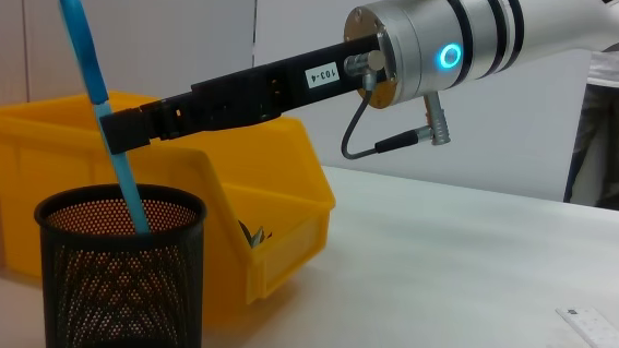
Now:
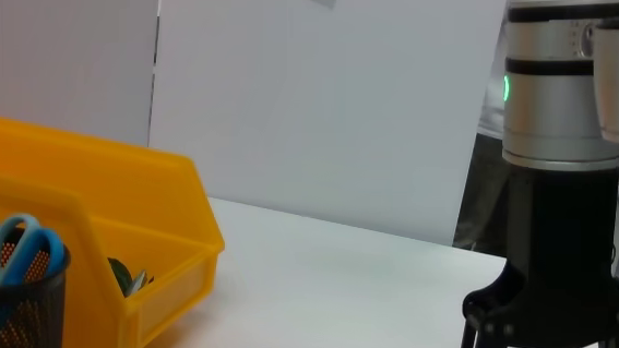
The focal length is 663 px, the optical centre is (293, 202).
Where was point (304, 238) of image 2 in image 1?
[409, 198]
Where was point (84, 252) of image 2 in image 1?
[213, 208]
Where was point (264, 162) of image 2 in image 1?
[365, 126]
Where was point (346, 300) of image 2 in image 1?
[457, 255]
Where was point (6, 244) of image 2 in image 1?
[147, 201]
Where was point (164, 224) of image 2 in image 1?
[278, 184]
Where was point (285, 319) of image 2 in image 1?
[397, 273]
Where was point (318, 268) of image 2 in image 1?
[426, 226]
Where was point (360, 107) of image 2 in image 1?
hidden
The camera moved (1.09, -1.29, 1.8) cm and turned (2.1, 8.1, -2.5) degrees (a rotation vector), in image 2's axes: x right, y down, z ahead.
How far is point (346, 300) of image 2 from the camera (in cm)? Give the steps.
In image 1: (457, 255)
Lens distortion: small
Corrected for the turn = (457, 255) rotated by (-2.1, -8.1, 2.5) degrees = (358, 283)
Shift in y = 283 - 300 = -17 px
Pixels from centre = 283 - 202 = 81 px
Depth = (focal length * move down - pixels from centre * move ahead) / shift = (663 * (-1.29) - 81 * 1.8) / (-17) = (-855.27 - 145.8) / (-17) = -1001.07 / (-17) = 58.9 cm
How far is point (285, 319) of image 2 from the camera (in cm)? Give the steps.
In image 1: (397, 273)
Lens distortion: small
Corrected for the turn = (397, 273) rotated by (-2.1, -8.1, 2.5) degrees = (299, 299)
Shift in y = 299 - 319 = -20 px
Pixels from centre = 299 - 202 = 97 px
Depth = (focal length * move down - pixels from centre * move ahead) / shift = (663 * (-1.29) - 97 * 1.8) / (-20) = (-855.27 - 174.6) / (-20) = -1029.87 / (-20) = 51.5 cm
